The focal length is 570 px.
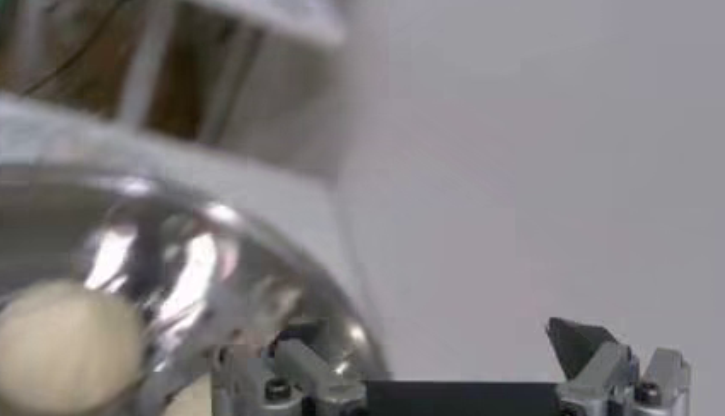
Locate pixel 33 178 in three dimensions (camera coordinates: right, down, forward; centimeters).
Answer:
(-18.9, -1.7, 34.6)

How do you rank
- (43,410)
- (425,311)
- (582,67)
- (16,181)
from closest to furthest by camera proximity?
(43,410) < (16,181) < (582,67) < (425,311)

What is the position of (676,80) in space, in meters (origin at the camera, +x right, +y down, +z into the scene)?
(0.229, -0.093, 0.390)

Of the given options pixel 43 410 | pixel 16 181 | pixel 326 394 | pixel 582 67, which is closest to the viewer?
pixel 326 394

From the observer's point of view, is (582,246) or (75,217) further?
(582,246)

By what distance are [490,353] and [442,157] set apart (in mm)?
232

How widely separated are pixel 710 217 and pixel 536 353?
0.588ft

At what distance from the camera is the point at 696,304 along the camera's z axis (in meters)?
0.34

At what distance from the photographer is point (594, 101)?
45.4 centimetres

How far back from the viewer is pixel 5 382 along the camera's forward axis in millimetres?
302

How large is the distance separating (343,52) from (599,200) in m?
0.64

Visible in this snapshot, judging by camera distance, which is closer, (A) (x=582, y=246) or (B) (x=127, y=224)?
(B) (x=127, y=224)

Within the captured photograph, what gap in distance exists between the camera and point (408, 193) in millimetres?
691

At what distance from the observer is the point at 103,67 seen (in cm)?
172.5

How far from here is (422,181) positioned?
0.67 metres

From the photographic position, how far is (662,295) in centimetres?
36.7

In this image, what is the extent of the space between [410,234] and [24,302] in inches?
16.71

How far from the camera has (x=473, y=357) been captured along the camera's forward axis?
529mm

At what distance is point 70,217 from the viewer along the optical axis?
37.8 cm

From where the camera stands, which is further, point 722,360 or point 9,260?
point 9,260

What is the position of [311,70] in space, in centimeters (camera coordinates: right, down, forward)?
(-9.4, -26.2, 108.9)

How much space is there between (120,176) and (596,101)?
0.36 meters

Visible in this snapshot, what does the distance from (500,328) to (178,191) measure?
297 mm
